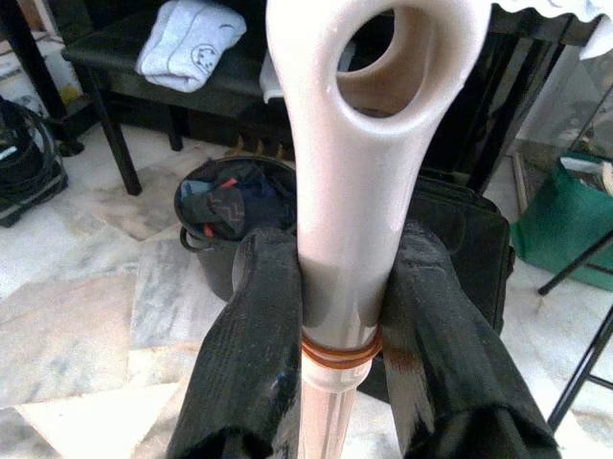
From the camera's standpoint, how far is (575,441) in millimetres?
819

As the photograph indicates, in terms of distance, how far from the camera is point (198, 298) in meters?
1.001

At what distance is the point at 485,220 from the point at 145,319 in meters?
0.855

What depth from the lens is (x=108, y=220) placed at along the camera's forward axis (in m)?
1.168

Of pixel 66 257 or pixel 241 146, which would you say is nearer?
pixel 66 257

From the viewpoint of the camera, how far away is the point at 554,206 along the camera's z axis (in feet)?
3.553

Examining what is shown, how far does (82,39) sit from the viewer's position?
36.69 inches

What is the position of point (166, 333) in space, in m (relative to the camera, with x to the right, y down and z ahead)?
(-0.340, 0.258, 0.935)

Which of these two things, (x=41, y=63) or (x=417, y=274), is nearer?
(x=417, y=274)

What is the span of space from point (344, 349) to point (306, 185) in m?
0.046

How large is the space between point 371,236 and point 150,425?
35.36 inches

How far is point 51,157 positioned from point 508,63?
127.8cm

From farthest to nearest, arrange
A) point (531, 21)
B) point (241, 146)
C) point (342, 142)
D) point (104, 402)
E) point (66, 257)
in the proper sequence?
point (241, 146) → point (66, 257) → point (104, 402) → point (531, 21) → point (342, 142)

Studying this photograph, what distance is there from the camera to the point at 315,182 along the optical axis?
2.66 inches

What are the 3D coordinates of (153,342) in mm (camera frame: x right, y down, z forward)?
(-363, 276, 917)

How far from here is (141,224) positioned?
1162 millimetres

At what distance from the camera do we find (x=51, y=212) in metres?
1.174

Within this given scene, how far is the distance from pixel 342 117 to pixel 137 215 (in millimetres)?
1242

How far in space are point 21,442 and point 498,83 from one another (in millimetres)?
1304

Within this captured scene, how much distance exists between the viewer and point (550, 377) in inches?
36.10

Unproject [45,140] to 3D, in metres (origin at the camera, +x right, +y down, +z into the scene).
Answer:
(-0.768, -0.251, 1.142)

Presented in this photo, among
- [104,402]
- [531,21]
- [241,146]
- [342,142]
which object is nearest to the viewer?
[342,142]
